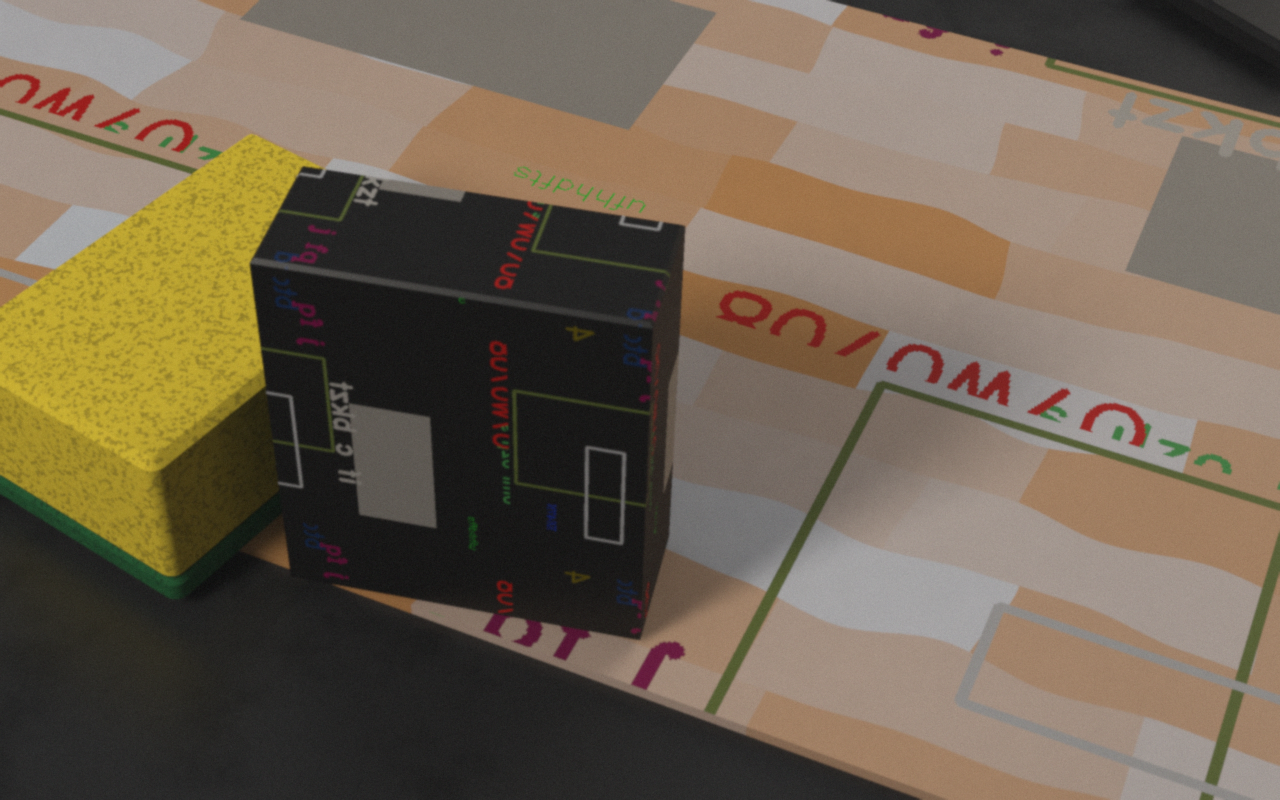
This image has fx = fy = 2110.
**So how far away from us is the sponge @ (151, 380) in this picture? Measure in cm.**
~41.7 centimetres.

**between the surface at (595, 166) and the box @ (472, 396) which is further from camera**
The surface at (595, 166).

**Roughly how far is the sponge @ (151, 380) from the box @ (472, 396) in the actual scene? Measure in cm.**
~7.3 centimetres.

